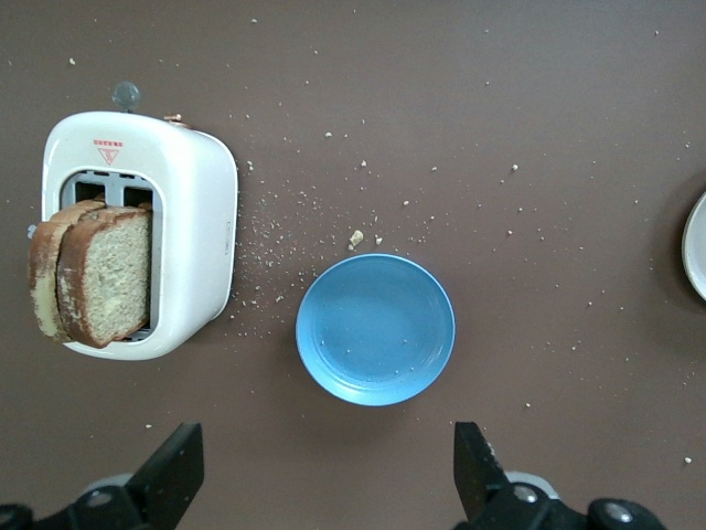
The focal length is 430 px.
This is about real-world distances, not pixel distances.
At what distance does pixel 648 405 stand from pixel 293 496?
1.669ft

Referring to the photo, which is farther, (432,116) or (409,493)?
(409,493)

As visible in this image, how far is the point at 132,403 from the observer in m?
0.57

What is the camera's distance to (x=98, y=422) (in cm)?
57.5

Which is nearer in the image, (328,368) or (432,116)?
(432,116)

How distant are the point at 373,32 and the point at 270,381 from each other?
451 mm

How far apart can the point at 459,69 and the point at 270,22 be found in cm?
22.6

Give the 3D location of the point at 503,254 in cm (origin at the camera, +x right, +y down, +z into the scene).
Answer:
(18.7, -2.0, 54.2)

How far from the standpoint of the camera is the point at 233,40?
49.1cm

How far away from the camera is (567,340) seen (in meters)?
0.56

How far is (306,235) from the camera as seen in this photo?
0.53 meters

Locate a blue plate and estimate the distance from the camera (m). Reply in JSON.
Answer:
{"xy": [376, 329], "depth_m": 0.553}

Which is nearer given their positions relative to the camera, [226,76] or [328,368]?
[226,76]

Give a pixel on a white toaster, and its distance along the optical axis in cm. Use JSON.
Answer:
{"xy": [199, 221], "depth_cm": 39.9}

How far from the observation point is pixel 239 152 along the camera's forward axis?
514mm

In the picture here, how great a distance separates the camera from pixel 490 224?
53.5cm

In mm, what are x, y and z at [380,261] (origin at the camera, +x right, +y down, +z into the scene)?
(28, -11, 524)

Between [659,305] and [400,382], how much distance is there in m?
0.35

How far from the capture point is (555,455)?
59.5 centimetres
